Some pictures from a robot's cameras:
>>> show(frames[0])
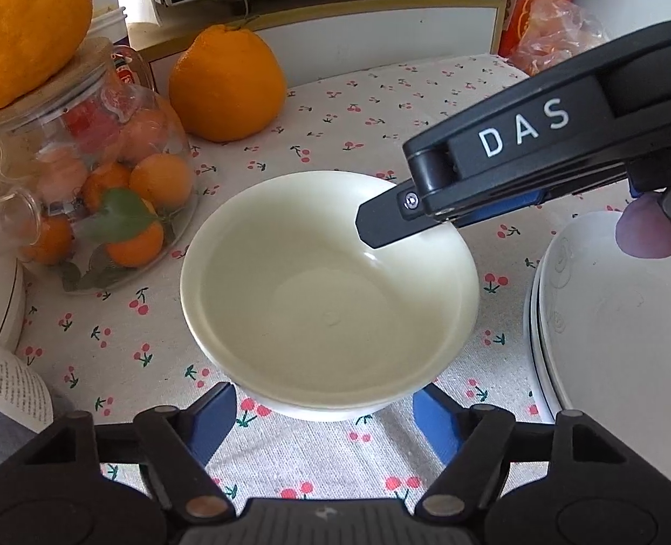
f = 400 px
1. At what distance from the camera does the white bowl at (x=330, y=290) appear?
around 17.9cm
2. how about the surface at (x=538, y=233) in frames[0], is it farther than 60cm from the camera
no
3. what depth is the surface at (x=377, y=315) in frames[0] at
around 17.3cm
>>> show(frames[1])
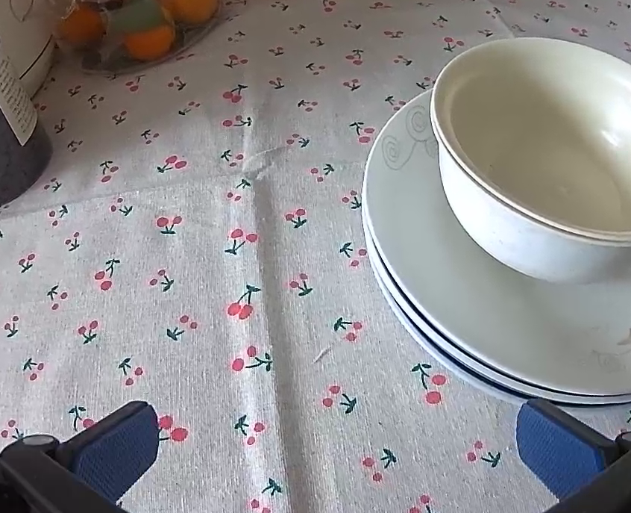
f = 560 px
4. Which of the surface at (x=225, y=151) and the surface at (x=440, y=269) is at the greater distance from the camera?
the surface at (x=225, y=151)
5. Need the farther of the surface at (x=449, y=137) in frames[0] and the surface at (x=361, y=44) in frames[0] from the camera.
the surface at (x=361, y=44) in frames[0]
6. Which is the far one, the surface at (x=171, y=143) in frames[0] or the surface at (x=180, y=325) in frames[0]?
the surface at (x=171, y=143) in frames[0]
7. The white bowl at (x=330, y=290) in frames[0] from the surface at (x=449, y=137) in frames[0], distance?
around 10.6cm
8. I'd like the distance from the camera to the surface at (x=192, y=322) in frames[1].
around 24.1cm
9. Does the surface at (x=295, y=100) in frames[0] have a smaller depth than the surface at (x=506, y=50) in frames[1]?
no
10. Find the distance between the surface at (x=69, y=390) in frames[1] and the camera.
around 22.6cm
